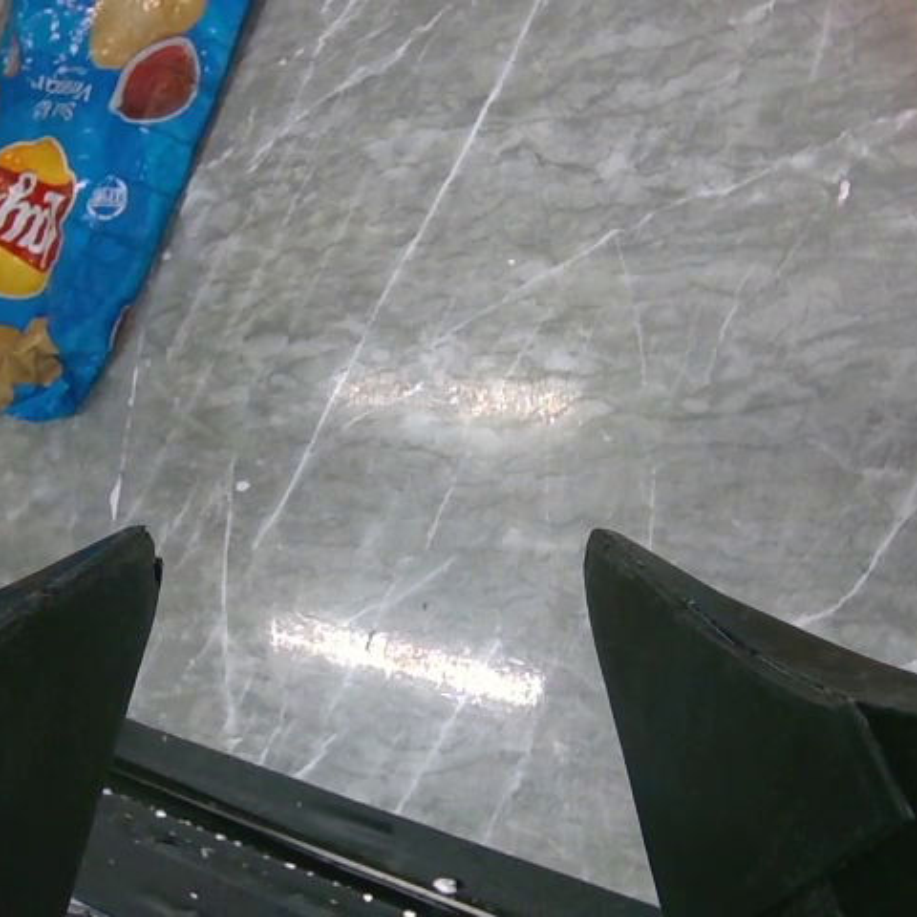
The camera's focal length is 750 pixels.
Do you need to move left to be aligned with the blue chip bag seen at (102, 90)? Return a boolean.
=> true
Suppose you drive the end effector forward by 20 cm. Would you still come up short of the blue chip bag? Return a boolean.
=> true
